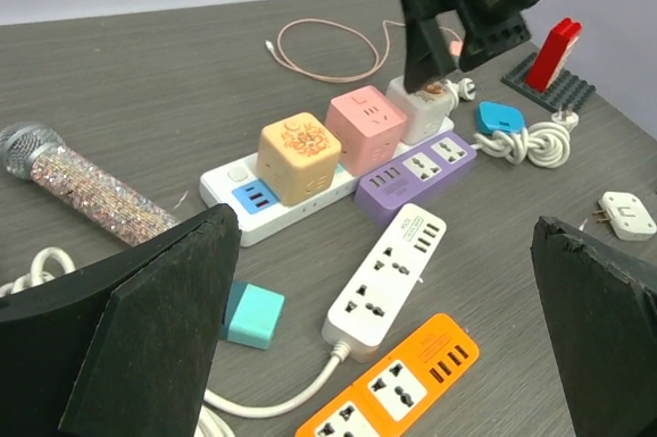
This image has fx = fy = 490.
(1) If you cropped rows off the bottom of the photo one at a time, which of the pink cube socket or the white power strip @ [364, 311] would disappear first?
Solution: the white power strip
(2) Suppose the image is mirrored top-to-bottom; is the pink cube socket then positioned lower in it than the white power strip?
Solution: yes
